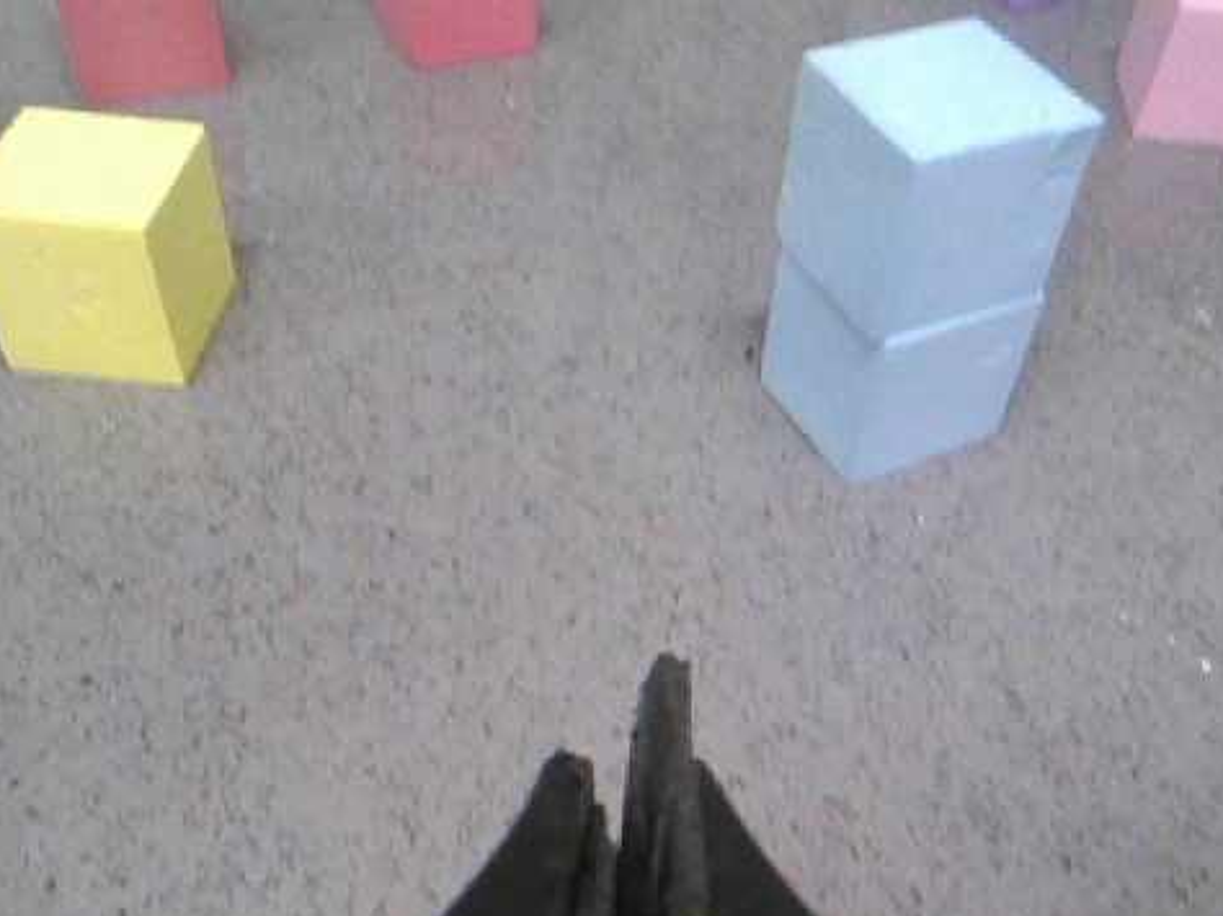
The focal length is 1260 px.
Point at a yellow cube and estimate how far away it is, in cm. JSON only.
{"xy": [89, 218], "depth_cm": 38.4}
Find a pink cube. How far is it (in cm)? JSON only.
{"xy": [135, 50], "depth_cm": 53.0}
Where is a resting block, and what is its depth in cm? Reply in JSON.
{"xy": [1213, 70], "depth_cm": 54.7}
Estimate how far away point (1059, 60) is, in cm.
61.2
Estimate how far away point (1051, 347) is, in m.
0.469
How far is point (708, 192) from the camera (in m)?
0.526
